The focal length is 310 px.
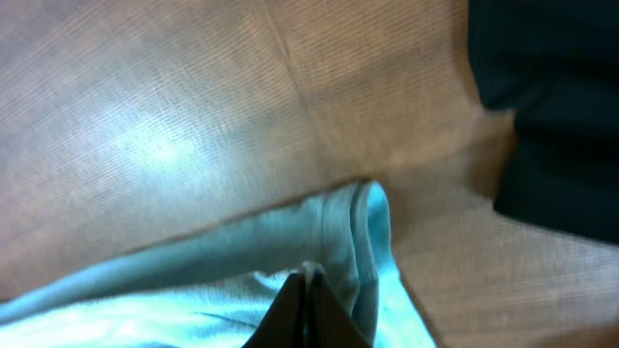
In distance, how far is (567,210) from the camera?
0.428ft

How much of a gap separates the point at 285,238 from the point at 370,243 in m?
0.047

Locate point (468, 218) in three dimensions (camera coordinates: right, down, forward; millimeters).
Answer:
(79, 22, 151)

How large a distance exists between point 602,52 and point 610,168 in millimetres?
45

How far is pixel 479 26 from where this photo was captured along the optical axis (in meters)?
0.126

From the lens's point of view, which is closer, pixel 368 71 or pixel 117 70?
pixel 368 71

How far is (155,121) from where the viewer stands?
180 mm

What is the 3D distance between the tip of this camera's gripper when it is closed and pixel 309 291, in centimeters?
1.1

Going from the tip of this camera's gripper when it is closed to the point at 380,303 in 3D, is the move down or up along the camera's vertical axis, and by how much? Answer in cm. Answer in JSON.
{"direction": "down", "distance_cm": 3.7}

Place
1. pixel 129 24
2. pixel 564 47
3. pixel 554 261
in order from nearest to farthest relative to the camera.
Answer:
pixel 564 47, pixel 554 261, pixel 129 24

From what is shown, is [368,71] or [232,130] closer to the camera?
[368,71]

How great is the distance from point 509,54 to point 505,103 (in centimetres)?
2.0

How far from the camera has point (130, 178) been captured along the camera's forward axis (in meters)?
0.196

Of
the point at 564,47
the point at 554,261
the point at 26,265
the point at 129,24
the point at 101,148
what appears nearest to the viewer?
the point at 564,47

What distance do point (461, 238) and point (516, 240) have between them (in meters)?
0.024

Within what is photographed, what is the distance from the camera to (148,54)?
169 mm

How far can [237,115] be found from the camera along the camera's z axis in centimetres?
16.6

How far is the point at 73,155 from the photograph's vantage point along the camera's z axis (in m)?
0.202

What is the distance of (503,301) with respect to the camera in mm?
158

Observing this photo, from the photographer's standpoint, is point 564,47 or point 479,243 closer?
point 564,47

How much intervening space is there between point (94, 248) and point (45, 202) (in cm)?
4.7

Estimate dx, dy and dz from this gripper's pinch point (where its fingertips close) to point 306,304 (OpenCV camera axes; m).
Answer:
(0.000, -0.002, -0.016)

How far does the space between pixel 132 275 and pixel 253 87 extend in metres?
0.159

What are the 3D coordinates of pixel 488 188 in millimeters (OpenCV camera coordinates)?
(85, 7, 145)

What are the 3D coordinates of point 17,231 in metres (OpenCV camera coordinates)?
(-0.219, 0.045, 0.236)

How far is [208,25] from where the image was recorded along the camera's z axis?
15.6cm

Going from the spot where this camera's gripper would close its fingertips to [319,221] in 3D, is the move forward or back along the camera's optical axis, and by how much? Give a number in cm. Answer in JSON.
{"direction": "forward", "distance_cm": 7.3}
